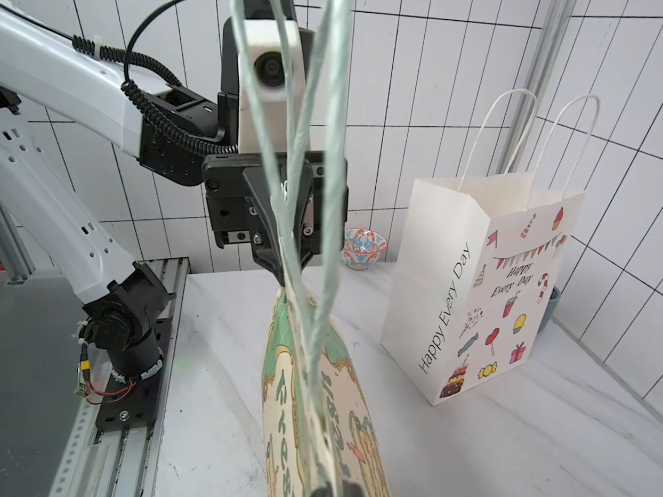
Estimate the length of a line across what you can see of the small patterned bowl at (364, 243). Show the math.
Physical size: about 8.6 cm
Edges: (361, 269), (367, 229)
Size in pixels = sqrt((367 - 361)^2 + (269 - 229)^2) = 40 px
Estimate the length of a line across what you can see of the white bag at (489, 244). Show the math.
Physical size: about 22.6 cm
Edges: (405, 226), (561, 260)
Size in pixels = sqrt((561 - 405)^2 + (260 - 226)^2) = 160 px
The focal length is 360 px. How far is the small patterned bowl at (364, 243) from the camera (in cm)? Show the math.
Distance = focal length * physical size / size in pixels = 360 * 8.6 / 40 = 77.4 cm
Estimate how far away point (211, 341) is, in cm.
58.4
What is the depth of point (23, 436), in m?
0.433
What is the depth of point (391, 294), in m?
0.559
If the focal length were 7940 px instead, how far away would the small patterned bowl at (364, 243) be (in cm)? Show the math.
Distance = focal length * physical size / size in pixels = 7940 * 8.6 / 40 = 1707.1 cm
